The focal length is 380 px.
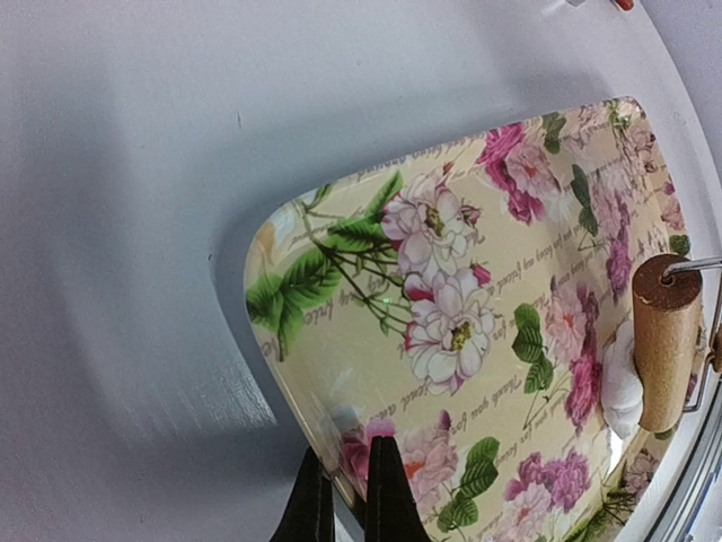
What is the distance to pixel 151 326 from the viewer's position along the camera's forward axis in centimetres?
8.7

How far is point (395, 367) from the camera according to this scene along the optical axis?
108 millimetres

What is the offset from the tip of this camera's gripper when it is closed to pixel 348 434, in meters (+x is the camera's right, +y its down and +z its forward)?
(-0.001, -0.005, 0.006)

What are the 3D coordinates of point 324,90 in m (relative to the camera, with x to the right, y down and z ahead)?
(-0.009, -0.057, 0.117)

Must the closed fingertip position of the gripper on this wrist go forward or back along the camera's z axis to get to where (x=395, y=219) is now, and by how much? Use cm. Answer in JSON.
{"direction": "forward", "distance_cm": 2.2}

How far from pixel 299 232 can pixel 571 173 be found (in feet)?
0.459

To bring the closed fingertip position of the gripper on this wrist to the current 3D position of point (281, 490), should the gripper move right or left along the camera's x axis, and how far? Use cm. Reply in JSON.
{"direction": "left", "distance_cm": 2.0}

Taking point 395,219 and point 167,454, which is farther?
point 395,219

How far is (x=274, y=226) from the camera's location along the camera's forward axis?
0.100 metres

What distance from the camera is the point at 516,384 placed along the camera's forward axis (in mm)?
127

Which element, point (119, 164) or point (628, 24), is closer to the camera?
point (119, 164)

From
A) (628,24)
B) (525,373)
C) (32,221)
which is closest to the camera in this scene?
(32,221)

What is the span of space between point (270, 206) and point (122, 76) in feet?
0.202

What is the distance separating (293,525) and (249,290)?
0.058 metres

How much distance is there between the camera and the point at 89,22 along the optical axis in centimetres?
8.6

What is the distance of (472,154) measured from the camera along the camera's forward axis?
131 mm

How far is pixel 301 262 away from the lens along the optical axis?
4.05 inches

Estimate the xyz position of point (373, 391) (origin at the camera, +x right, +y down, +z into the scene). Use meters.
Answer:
(0.006, 0.036, 0.104)

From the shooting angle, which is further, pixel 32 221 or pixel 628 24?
pixel 628 24

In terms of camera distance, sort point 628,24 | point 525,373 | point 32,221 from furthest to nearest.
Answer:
point 628,24, point 525,373, point 32,221

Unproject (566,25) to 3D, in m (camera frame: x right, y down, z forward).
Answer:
(0.157, -0.174, 0.212)

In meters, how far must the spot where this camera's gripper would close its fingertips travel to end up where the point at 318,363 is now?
0.028

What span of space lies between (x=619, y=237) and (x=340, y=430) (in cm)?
18.2

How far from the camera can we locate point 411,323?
0.369 ft

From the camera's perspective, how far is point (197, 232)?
9.5 centimetres

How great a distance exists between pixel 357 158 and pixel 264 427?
84 mm
